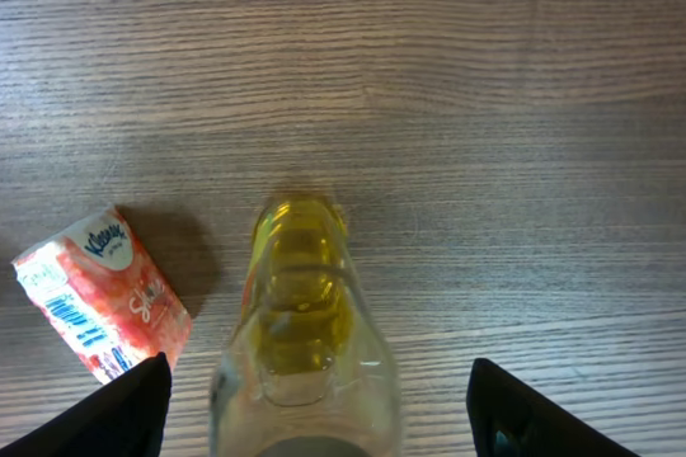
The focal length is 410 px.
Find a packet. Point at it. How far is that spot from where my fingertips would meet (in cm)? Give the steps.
Where the fingertips would meet: pixel (317, 378), depth ≈ 9.5 cm
Packet: pixel (92, 281), depth ≈ 15.8 cm
Forward = object depth - fingertip depth = 15.8 - 9.5 = 6.3 cm
Right of the fingertips ≈ -8.7 cm
Down from the fingertips ≈ -1.4 cm
Distance = √(forward² + right² + down²) = √(6.3² + (-8.7)² + (-1.4)²) = 10.8 cm
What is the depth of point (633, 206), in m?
0.21
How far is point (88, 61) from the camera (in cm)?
18.0
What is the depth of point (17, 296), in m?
0.21
